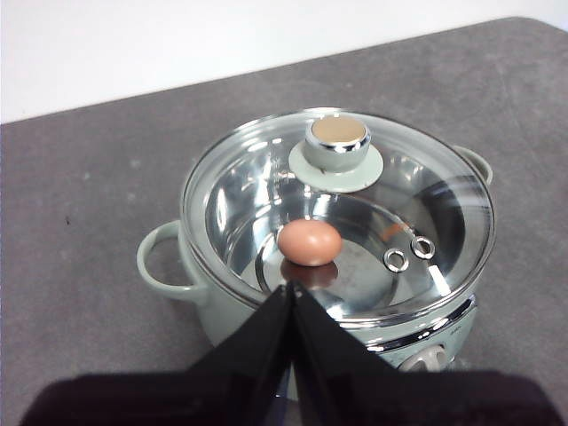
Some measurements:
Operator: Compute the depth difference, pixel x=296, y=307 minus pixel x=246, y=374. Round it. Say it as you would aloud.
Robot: Four centimetres
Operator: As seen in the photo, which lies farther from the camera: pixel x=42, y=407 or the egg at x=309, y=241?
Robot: The egg at x=309, y=241
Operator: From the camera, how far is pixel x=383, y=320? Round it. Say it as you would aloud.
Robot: Twenty-four centimetres
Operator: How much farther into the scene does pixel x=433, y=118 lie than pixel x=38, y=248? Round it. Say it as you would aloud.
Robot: Nineteen centimetres
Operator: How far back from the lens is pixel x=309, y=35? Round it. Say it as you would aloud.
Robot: Seventy-eight centimetres
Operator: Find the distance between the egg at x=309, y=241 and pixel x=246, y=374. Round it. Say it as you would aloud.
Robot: Twenty-seven centimetres
